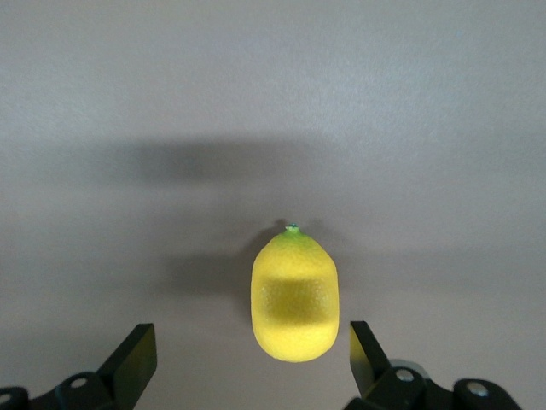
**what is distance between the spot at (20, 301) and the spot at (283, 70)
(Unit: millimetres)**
~274 millimetres

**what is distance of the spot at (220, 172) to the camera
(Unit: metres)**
~0.234 metres

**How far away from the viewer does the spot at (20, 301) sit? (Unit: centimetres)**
~26.5 centimetres

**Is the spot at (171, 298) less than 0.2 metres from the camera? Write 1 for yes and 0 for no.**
0

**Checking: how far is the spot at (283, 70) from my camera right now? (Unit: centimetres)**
~21.7 centimetres

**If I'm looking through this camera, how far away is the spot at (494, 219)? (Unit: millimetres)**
~232 millimetres

